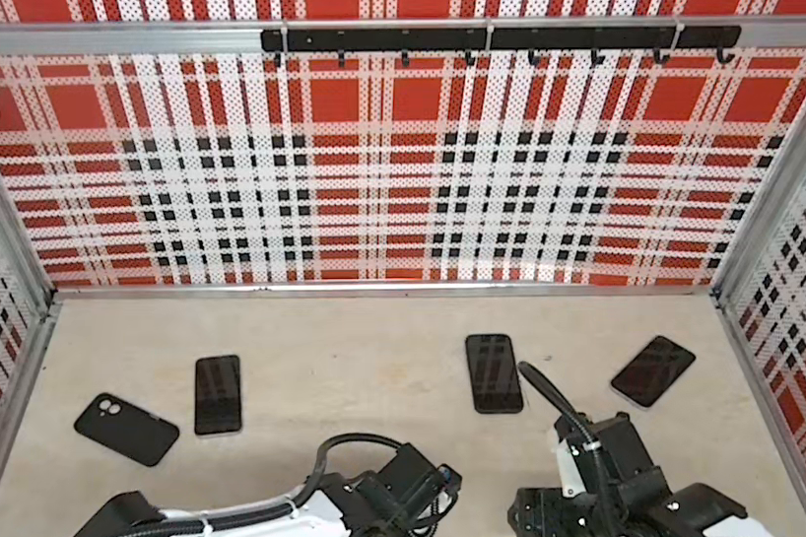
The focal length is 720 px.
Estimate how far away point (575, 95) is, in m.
1.008
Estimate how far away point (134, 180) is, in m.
1.115
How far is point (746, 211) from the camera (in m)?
1.154
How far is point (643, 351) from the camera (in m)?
1.136
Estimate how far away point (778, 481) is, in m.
0.996
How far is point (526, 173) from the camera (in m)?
1.122
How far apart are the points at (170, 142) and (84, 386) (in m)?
0.393
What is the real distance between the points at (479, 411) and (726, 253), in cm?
52.6
